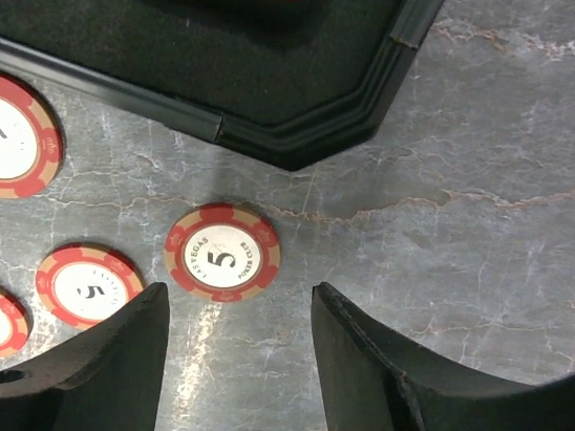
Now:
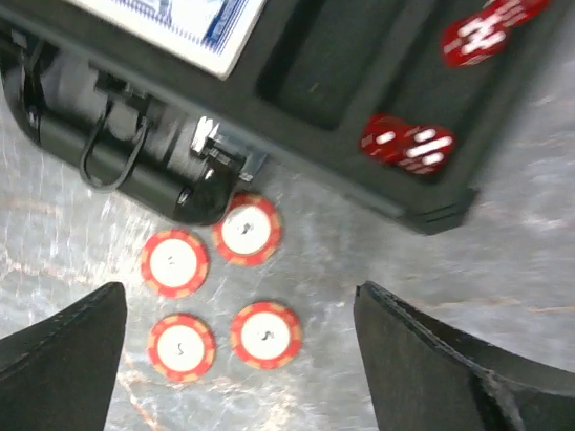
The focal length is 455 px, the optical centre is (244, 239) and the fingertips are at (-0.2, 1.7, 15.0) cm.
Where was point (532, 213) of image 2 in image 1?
[523, 34]
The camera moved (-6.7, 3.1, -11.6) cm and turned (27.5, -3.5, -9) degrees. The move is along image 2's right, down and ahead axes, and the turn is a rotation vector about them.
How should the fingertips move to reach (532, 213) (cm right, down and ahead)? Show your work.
Match in image 1: (523, 34)
Lens distortion: small
With the camera's turn undone = (523, 34) rotated by (-27.5, 3.5, 9) degrees = (553, 307)
Shift in y = 307 − 213 = 94 px
Pixels from centre = 307 − 239 = 68 px
Depth = (focal length × move down − pixels from centre × move ahead) / shift = (455 × 3.1 − 68 × (-11.6)) / 94 = (1410.5 − (-788.8)) / 94 = 2199.3 / 94 = 23.4 cm
Right of the camera ≈ 15.0 cm
Down from the camera ≈ -1.4 cm
Offset = (right, down, depth) − fingertips = (15.0, -1.4, 23.4) − (-0.2, 1.7, 15.0) = (15.2, -3.1, 8.4) cm
Would closing now pinch that exact spot? no
